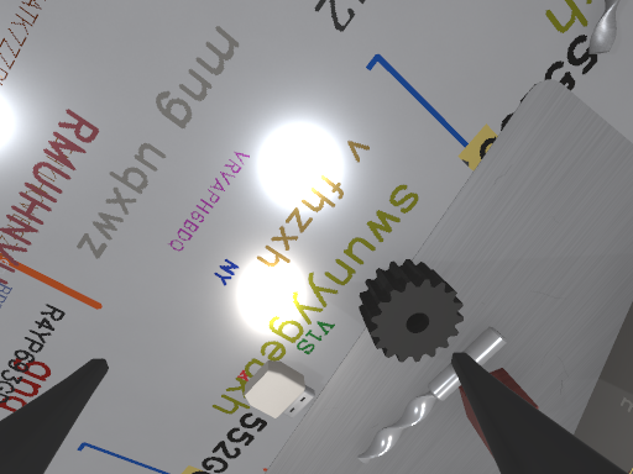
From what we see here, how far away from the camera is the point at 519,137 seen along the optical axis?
0.504 ft

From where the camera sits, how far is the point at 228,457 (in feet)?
0.654

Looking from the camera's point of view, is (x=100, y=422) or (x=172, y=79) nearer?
(x=172, y=79)

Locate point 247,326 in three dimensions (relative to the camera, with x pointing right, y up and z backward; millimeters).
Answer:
(-35, -45, -170)

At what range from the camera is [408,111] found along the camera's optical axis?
0.471 ft

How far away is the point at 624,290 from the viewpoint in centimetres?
19.3

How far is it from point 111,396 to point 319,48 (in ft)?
0.640

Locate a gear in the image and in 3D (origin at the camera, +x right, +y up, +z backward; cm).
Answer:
(408,301), at (4.1, -2.9, -15.0)

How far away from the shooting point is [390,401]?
0.656 feet

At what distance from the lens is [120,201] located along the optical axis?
14.2 cm

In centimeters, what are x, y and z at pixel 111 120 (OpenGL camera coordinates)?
(-8.0, 4.5, -13.1)

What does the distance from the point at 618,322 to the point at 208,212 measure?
0.797 feet

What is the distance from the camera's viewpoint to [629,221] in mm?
177

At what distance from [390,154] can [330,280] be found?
0.217ft

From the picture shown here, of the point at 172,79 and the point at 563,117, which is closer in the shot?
the point at 172,79

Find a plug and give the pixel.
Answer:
[278,390]

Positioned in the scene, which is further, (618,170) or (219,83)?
(618,170)

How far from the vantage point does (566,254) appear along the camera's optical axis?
0.179 m

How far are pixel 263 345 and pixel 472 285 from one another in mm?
115
